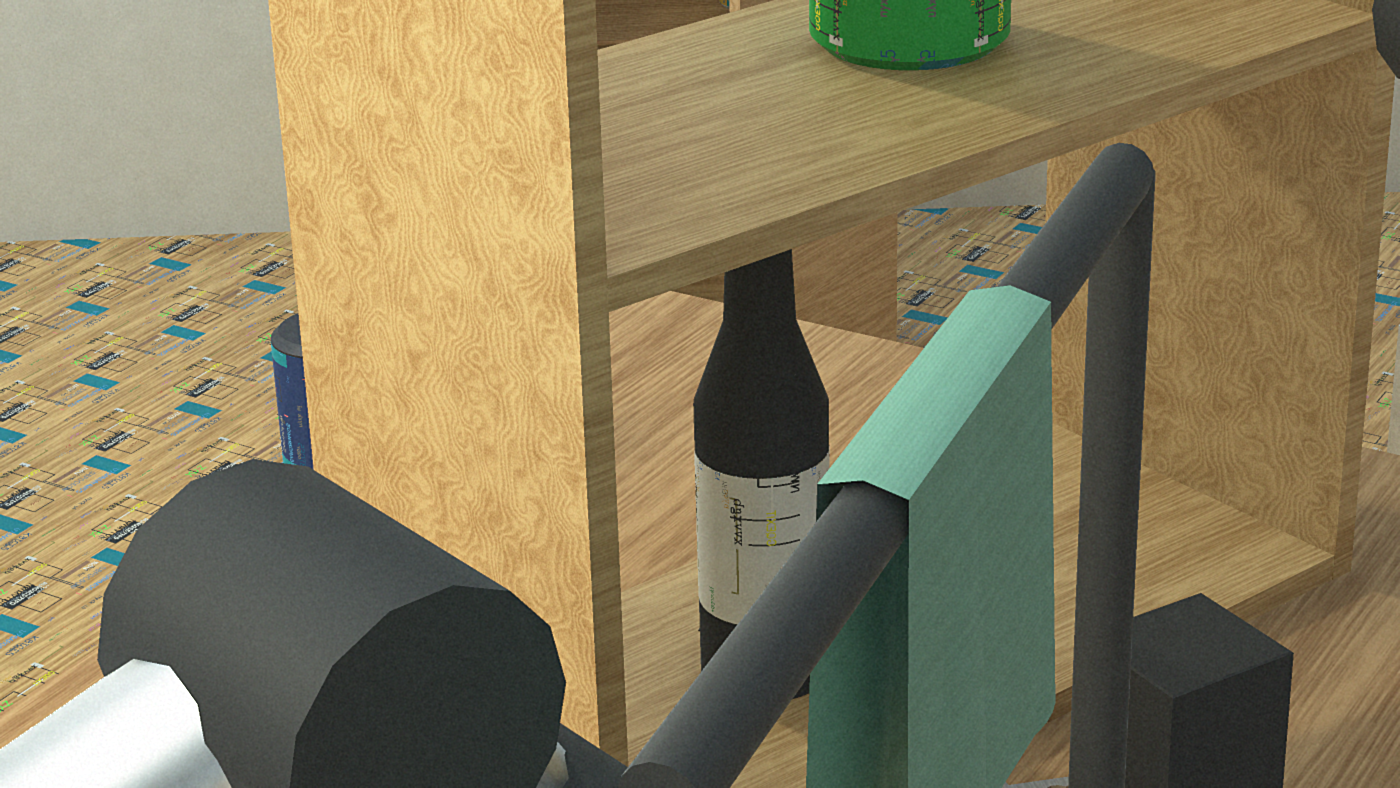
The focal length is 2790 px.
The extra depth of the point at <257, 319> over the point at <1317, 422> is 2.29 m.
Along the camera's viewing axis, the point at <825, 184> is 1.09 m out.
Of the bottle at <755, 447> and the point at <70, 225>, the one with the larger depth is the point at <70, 225>.
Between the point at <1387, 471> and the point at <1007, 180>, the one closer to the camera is the point at <1387, 471>.
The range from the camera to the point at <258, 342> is 3.58 m.
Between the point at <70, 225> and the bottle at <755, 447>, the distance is 2.84 m.
